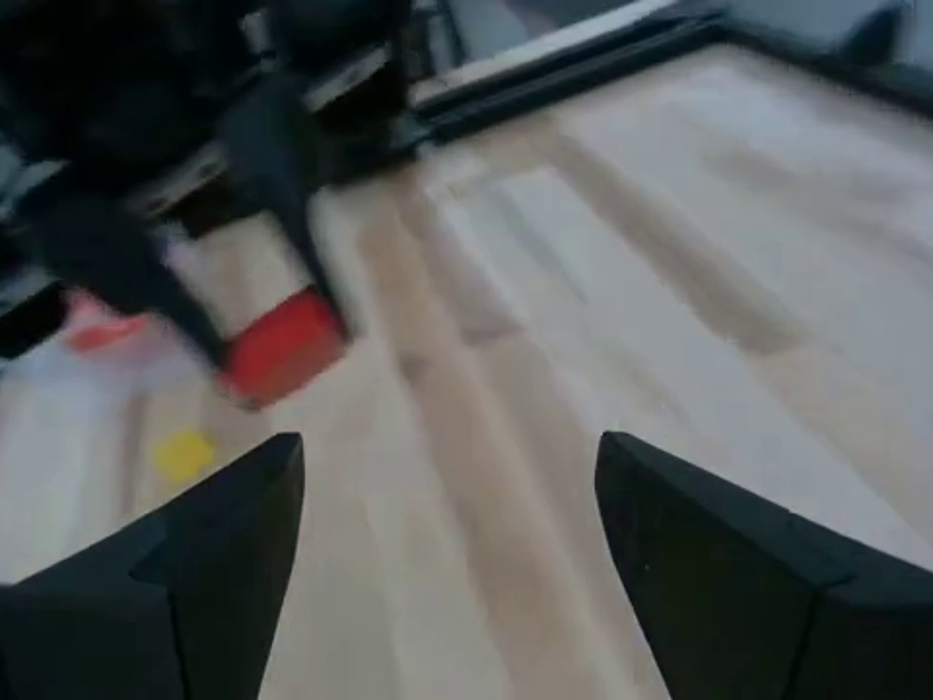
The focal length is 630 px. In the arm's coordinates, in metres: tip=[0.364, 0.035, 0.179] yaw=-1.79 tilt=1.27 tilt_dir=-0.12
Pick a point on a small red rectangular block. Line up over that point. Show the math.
Small red rectangular block: at (292, 343)
Where the gripper would land: below the picture
Offset right in the picture ≈ -0.042 m
Offset up in the picture ≈ 0.060 m
Picture right, in the arm's axes = (cos(yaw), sin(yaw)) = (cos(-1.79), sin(-1.79)) = (-0.217, -0.976)
Picture up, in the arm's axes = (-sin(yaw), cos(yaw)) = (0.976, -0.217)
Move = offset right * picture right + offset up * picture up = -0.042 * (-0.217, -0.976) + 0.060 * (0.976, -0.217) = (0.068, 0.028) m
Goal = tip + move = (0.364, 0.035) + (0.068, 0.028) = (0.432, 0.063) m
Length of the move = sqrt(0.068^2 + 0.028^2) = 0.074 m
Already lined up (within 0.02 m)? 0.074 >= 0.02, so no
